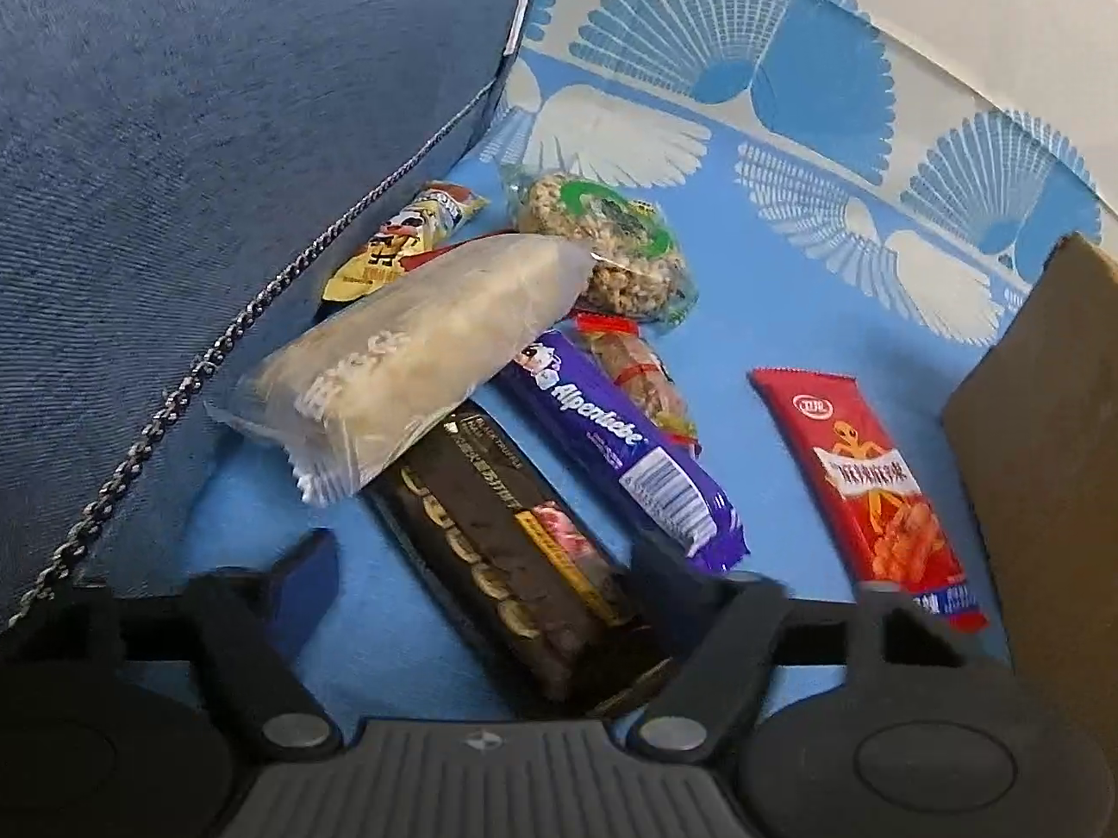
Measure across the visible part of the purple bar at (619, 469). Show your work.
Actual span ~ 2.7 cm
Edge pixels: (598, 491), (659, 429)
Span in the image = sqrt((659 - 598)**2 + (491 - 429)**2) = 87 px
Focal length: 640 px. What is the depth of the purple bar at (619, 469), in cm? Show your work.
Distance = focal length * actual span / span in the image = 640 * 2.7 / 87 = 19.9 cm
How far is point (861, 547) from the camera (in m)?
0.20
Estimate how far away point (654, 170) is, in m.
0.44
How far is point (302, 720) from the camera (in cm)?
6.2
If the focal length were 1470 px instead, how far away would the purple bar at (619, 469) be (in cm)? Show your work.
Distance = focal length * actual span / span in the image = 1470 * 2.7 / 87 = 45.6 cm
